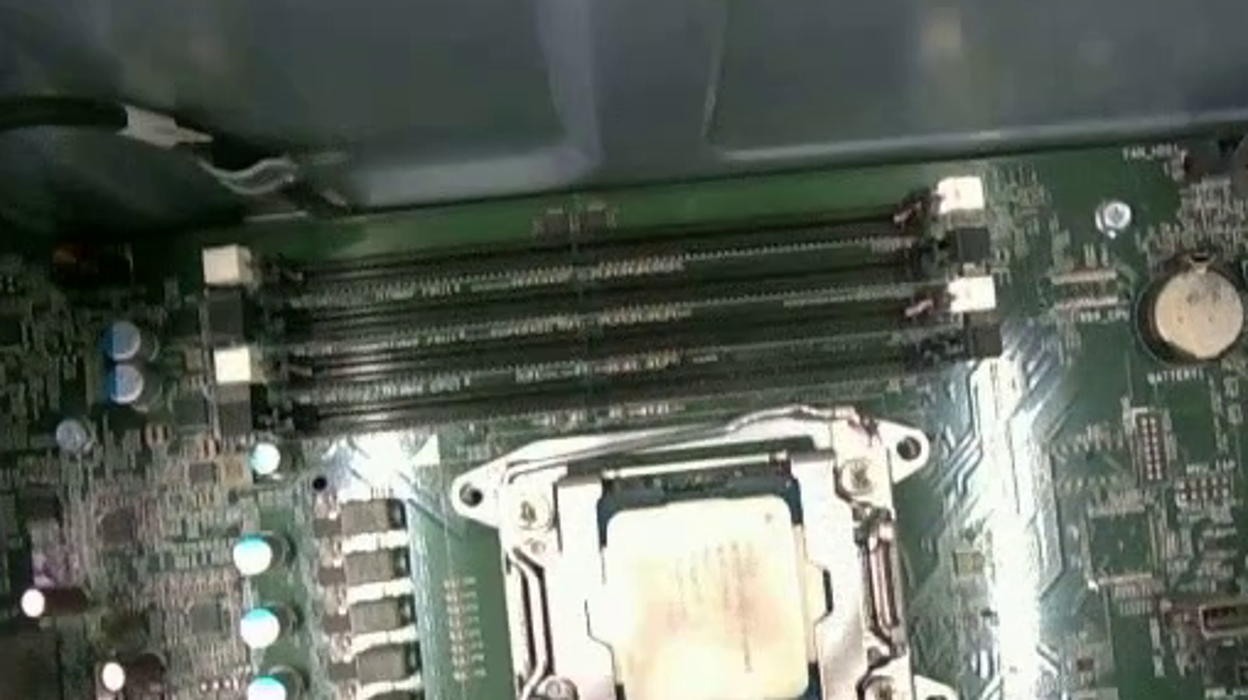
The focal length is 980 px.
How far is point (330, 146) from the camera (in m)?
0.186
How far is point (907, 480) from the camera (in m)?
0.212
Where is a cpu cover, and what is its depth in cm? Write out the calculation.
Location: (544, 607)
Endpoints: (510, 621), (903, 580)
Size in pixels = √((903 − 510)² + (621 − 580)²) = 395 px
Real size ≈ 8.3 cm
Depth = focal length × real size / size in pixels = 980 × 8.3 / 395 = 20.6 cm
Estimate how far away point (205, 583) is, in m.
0.205
